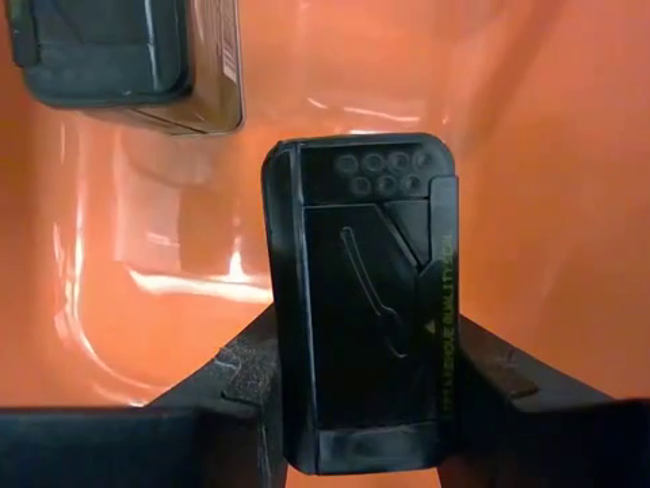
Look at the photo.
When the spot at pixel (49, 197) and the black jar seen at (366, 290) are compared by camera distance, the farther is the spot at pixel (49, 197).
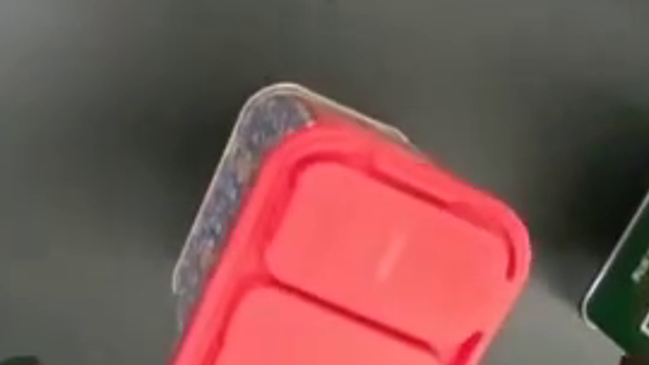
When the spot at pixel (280, 10) and the spot at pixel (239, 219) are compared by camera distance, the farther is the spot at pixel (280, 10).
